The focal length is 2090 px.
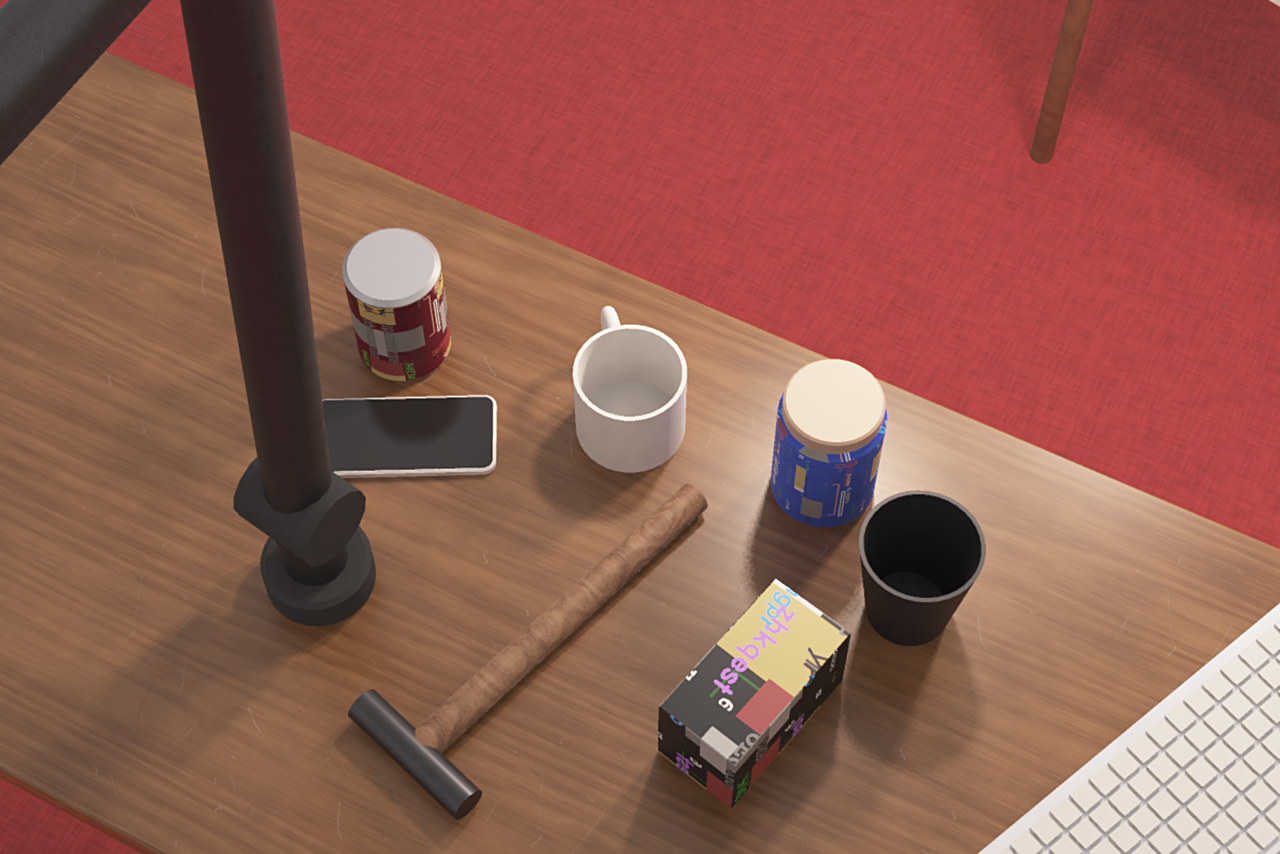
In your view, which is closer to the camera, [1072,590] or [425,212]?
[1072,590]

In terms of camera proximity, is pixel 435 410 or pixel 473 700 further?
pixel 435 410

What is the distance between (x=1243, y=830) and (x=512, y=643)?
52.6cm

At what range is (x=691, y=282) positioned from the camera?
8.077 ft

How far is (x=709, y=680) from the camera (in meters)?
1.43

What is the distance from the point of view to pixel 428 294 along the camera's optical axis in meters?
1.57

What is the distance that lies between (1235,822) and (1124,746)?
9.0cm

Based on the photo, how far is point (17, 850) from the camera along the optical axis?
2100 millimetres

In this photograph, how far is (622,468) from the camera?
1.60 metres

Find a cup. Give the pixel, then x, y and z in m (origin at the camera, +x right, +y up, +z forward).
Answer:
[918,564], at (0.206, -0.102, 1.546)

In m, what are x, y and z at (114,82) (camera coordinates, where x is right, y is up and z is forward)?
(-0.455, 0.298, 1.810)

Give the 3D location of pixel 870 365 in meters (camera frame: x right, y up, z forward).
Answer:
(0.265, 0.071, 2.400)

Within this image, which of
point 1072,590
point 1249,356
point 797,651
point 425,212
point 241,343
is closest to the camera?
point 241,343

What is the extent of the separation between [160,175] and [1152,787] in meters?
0.94

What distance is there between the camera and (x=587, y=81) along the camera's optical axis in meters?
2.62

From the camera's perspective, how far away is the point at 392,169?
2551 millimetres

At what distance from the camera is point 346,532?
1.47m

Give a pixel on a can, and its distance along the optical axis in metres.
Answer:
(397, 303), 1.557 metres

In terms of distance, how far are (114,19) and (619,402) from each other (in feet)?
2.35
